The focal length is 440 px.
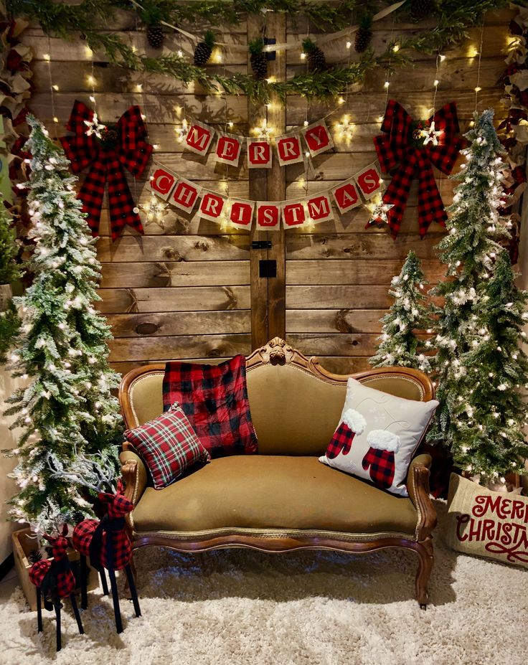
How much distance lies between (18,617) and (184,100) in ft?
10.1

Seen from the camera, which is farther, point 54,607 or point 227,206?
point 227,206

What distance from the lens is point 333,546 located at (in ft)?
6.72

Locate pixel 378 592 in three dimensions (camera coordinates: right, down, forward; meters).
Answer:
(0.55, 1.26, 2.13)

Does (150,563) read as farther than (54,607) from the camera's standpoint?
Yes

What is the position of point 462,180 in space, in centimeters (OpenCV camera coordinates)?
(125, -96, 278)

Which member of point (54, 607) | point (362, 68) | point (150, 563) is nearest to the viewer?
point (54, 607)

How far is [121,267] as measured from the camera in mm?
3109

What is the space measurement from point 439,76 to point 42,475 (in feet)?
11.1

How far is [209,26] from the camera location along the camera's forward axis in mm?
2834

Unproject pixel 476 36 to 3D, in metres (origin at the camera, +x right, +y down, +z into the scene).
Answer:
(1.36, -1.89, 2.82)

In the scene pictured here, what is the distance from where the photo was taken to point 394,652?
183cm

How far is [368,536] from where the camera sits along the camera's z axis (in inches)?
80.0

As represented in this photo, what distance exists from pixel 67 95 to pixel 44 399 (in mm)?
2012

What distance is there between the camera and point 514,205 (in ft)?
9.61

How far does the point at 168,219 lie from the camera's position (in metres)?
3.07

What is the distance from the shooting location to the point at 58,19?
271 cm

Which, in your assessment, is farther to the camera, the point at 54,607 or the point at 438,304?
the point at 438,304

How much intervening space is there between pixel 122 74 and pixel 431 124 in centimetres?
205

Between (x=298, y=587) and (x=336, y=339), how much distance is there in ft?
5.38

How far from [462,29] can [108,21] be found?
224 cm

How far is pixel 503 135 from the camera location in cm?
288

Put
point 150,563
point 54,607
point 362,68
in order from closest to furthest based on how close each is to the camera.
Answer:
point 54,607
point 150,563
point 362,68
